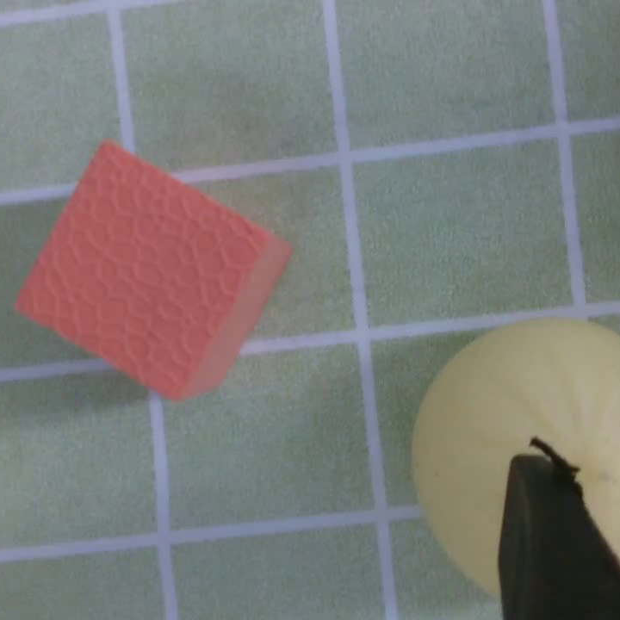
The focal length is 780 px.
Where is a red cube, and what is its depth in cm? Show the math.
Pixel: (146, 267)
Edge pixels: (105, 360), (202, 193)
Size in pixels = sqrt((202 - 105)^2 + (360 - 193)^2) = 193 px
Physical size ≈ 3.5 cm
Depth = focal length * physical size / size in pixels = 780 * 3.5 / 193 = 14.1 cm
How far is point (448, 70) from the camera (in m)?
0.173
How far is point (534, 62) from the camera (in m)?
0.172
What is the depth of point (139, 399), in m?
0.175
